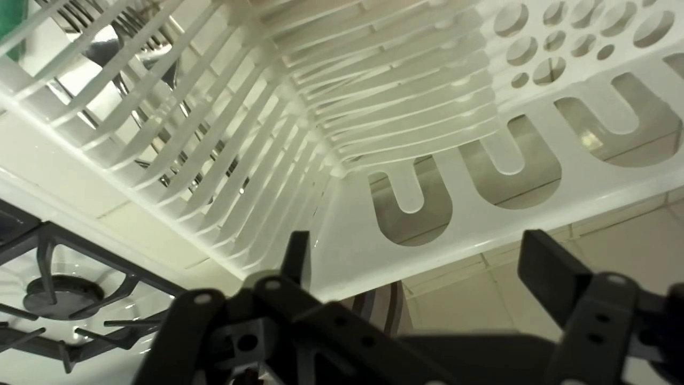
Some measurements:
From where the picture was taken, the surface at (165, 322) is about 9.7cm away.
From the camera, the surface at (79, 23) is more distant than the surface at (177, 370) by 16.3cm.
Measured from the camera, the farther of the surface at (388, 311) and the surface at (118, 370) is the surface at (118, 370).
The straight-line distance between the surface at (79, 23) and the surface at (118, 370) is 60.2cm.
